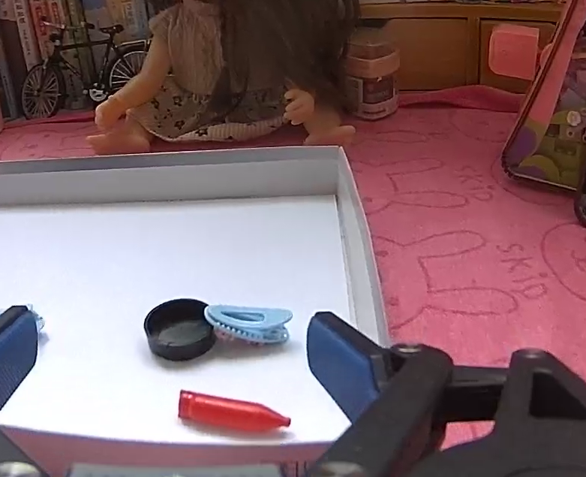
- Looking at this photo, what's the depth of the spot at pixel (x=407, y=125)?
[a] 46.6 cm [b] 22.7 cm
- a
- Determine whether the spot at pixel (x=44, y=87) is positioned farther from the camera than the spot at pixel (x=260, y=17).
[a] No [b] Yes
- b
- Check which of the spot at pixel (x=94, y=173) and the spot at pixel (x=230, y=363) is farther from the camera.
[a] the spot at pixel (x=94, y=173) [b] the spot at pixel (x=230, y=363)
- a
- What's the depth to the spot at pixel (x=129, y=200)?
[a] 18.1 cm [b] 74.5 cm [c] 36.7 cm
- c
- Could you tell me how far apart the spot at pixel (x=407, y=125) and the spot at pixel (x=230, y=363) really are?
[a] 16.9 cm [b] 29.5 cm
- b
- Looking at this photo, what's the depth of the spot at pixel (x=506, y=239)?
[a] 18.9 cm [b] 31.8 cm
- b
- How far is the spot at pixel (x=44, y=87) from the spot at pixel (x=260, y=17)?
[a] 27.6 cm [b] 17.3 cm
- a
